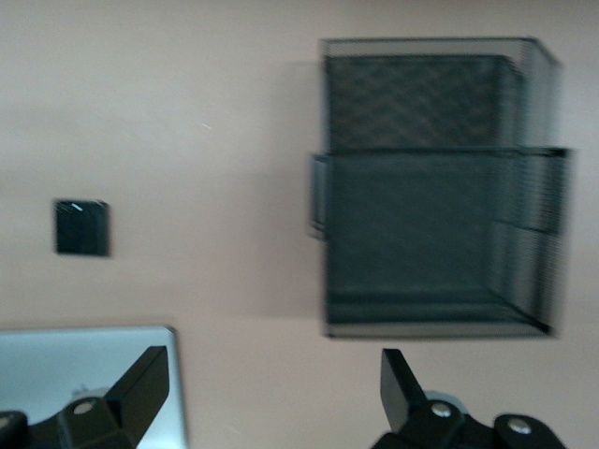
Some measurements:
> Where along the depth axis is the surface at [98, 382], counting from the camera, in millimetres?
557
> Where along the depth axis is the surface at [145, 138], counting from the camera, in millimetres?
511
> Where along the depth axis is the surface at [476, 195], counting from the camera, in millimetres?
499
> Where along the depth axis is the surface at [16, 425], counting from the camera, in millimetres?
99
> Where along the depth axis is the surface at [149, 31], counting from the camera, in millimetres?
491
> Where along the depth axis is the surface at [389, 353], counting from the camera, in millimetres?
141
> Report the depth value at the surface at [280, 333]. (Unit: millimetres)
544
